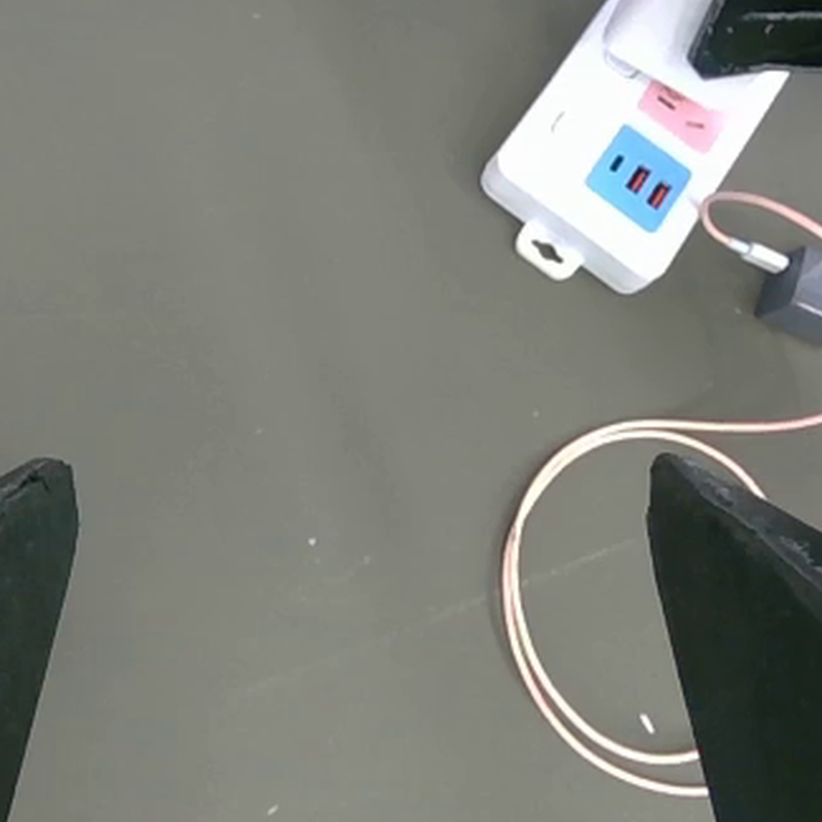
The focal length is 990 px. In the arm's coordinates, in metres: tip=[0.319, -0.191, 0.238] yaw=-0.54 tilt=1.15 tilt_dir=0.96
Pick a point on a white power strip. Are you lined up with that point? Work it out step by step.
White power strip: at (628, 137)
Where the gripper would land if lowered vertically: (262, 566)
Error right in the image ≈ 0.135 m
Error up in the image ≈ 0.165 m
Image right, in the arm's axes = (cos(yaw), sin(yaw)) = (cos(-0.54), sin(-0.54)) = (0.858, -0.514)
Image up, in the arm's axes = (-sin(yaw), cos(yaw)) = (0.514, 0.858)
Move = error right × image right + error up × image up = 0.135 × (0.858, -0.514) + 0.165 × (0.514, 0.858) = (0.201, 0.072) m
Goal = tip + move = (0.319, -0.191) + (0.201, 0.072) = (0.520, -0.119) m
Distance to move = √(0.201² + 0.072²) = 0.214 m
Lined up (within 0.02 m)? 0.214 ≥ 0.02, so no
